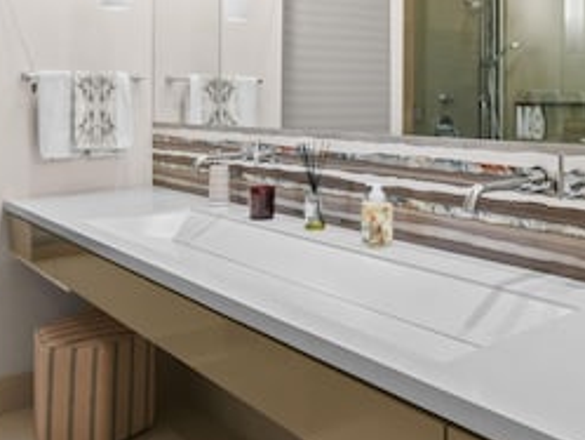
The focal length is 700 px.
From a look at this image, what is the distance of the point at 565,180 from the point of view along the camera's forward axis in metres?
1.31

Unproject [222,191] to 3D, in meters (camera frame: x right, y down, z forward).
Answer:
(-0.21, -0.10, 2.29)

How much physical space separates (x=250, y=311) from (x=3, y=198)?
5.23ft

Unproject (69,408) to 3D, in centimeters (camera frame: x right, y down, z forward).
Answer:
(-66, 56, 236)

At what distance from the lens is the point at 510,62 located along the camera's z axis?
1427 millimetres

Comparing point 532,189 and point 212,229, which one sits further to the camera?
point 212,229

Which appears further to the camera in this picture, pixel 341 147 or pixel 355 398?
pixel 341 147

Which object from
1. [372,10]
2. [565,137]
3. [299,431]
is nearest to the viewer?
[299,431]

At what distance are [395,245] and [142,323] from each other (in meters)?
0.59

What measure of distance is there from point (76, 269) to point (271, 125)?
70cm

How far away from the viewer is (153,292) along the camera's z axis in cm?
156

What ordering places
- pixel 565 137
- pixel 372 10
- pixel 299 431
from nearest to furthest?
pixel 299 431, pixel 565 137, pixel 372 10

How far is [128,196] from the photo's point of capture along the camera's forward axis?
2559 mm

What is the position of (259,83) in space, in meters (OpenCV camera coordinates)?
(-0.10, -0.45, 2.28)

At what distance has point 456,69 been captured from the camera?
5.12ft

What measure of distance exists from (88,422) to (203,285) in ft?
4.08

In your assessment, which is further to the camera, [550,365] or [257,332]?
[257,332]

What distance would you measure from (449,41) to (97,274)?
1.04 m

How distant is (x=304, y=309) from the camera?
1172mm

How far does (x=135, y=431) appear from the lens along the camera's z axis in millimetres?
2510

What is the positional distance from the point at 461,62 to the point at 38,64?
5.11ft

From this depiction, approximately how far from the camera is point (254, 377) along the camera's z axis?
4.09ft

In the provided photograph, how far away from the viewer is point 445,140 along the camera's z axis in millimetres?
1620
